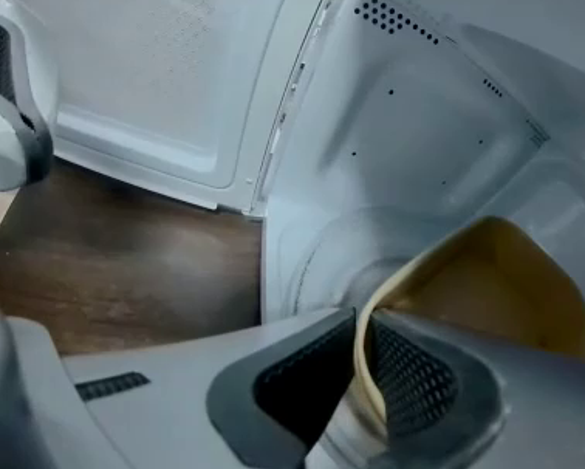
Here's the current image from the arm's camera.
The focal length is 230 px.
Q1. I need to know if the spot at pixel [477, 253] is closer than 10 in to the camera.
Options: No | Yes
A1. Yes

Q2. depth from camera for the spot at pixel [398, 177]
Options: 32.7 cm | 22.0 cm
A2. 22.0 cm

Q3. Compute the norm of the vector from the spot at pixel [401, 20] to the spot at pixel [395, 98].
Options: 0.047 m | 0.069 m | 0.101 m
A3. 0.069 m

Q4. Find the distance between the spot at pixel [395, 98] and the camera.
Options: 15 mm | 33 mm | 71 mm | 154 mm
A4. 154 mm

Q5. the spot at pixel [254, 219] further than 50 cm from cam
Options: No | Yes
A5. No

